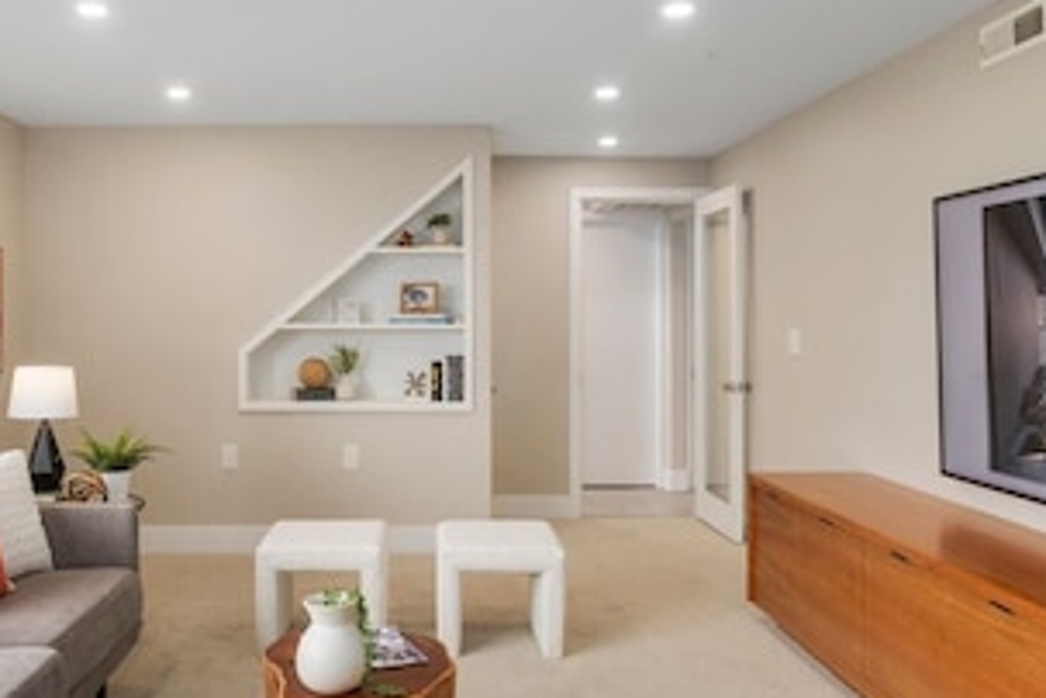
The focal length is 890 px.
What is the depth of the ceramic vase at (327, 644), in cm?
218.4
